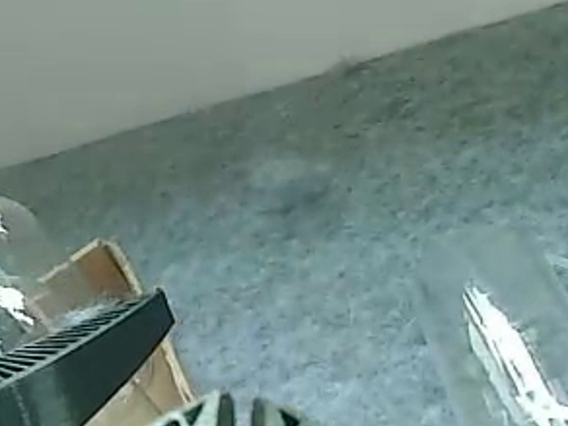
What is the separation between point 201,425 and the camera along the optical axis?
12.3cm

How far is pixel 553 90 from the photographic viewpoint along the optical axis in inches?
14.42

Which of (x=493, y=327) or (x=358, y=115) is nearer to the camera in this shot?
(x=493, y=327)

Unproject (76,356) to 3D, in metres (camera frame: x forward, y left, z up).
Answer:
(0.226, 0.053, -0.037)

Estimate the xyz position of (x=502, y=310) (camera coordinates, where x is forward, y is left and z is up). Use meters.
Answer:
(0.280, -0.070, -0.031)

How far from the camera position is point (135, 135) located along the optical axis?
57.6 cm

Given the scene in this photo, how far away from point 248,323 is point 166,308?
9.9 centimetres

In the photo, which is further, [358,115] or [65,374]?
[358,115]

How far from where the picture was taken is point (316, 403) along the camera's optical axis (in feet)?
0.951

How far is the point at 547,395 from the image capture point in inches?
9.63

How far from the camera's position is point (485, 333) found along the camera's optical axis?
0.906ft

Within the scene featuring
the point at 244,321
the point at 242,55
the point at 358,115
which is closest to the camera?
the point at 244,321

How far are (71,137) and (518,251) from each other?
395mm

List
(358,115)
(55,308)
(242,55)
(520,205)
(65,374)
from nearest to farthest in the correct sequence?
1. (65,374)
2. (55,308)
3. (520,205)
4. (358,115)
5. (242,55)

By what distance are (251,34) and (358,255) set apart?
205mm

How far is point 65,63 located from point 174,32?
0.297ft

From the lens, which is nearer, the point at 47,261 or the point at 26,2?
the point at 47,261

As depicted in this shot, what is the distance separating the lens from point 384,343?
296 millimetres

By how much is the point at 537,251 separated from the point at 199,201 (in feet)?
0.674

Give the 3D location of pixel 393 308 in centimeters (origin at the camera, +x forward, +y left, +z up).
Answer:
(30.8, -3.9, -3.4)

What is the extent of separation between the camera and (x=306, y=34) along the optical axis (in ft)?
1.608

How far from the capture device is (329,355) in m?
0.306

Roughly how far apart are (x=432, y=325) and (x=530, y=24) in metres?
0.195
